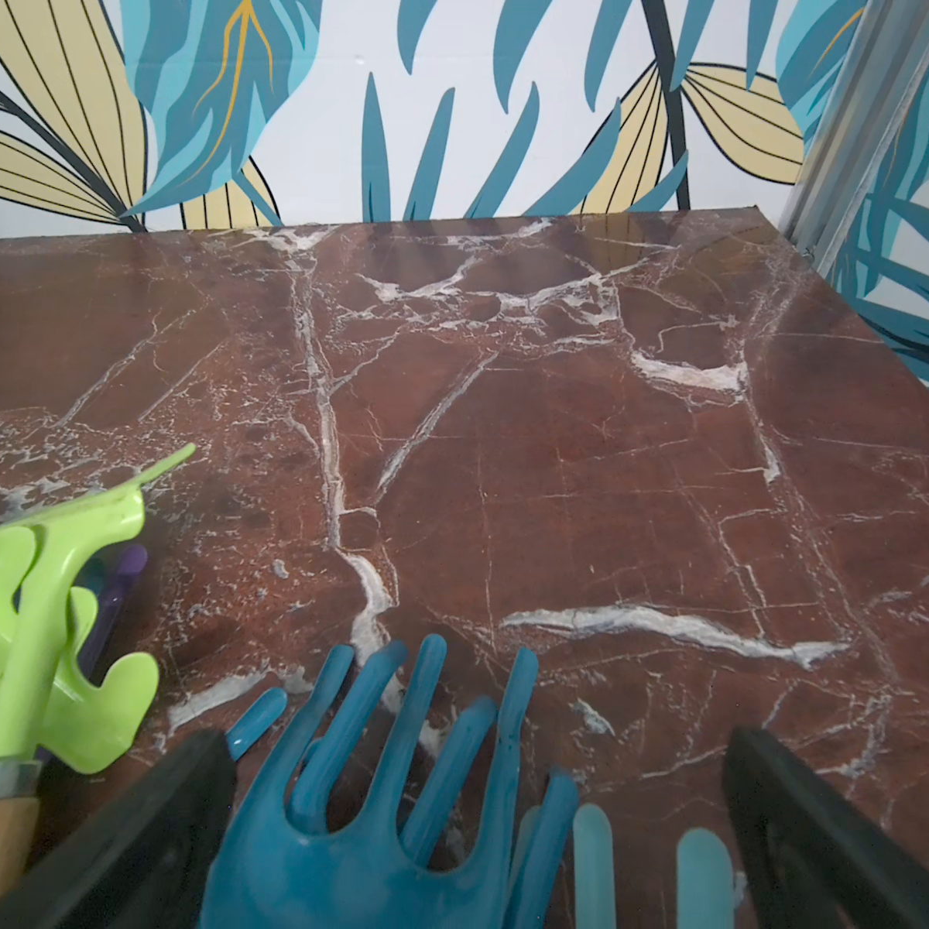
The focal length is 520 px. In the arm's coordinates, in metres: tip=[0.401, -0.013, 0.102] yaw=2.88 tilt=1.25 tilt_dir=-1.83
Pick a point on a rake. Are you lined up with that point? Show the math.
Rake: at (381, 821)
Spot straight below the gripper: (475, 846)
Offset right in the image: about -0.026 m
Offset up in the image: about 0.004 m
Image right, in the arm's axes = (cos(yaw), sin(yaw)) = (cos(2.88), sin(2.88)) = (-0.966, 0.259)
Image up, in the arm's axes = (-sin(yaw), cos(yaw)) = (-0.259, -0.966)
Move = offset right * image right + offset up * image up = -0.026 * (-0.966, 0.259) + 0.004 * (-0.259, -0.966) = (0.024, -0.011) m
New position = tip + move = (0.401, -0.013) + (0.024, -0.011) = (0.425, -0.024) m
Distance to move = sqrt(0.024^2 + (-0.011)^2) = 0.026 m
Lined up (within 0.02 m)? 0.026 >= 0.02, so no
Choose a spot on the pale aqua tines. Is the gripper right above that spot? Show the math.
Pale aqua tines: at (590, 838)
Spot straight below the gripper: (475, 846)
Offset right in the image: about 0.035 m
Offset up in the image: about 0.005 m
Image right, in the arm's axes = (cos(yaw), sin(yaw)) = (cos(2.88), sin(2.88)) = (-0.966, 0.259)
Image up, in the arm's axes = (-sin(yaw), cos(yaw)) = (-0.259, -0.966)
Move = offset right * image right + offset up * image up = 0.035 * (-0.966, 0.259) + 0.005 * (-0.259, -0.966) = (-0.035, 0.004) m
New position = tip + move = (0.401, -0.013) + (-0.035, 0.004) = (0.366, -0.009) m
Distance to move = sqrt((-0.035)^2 + 0.004^2) = 0.035 m
Lined up (within 0.02 m)? 0.035 >= 0.02, so no
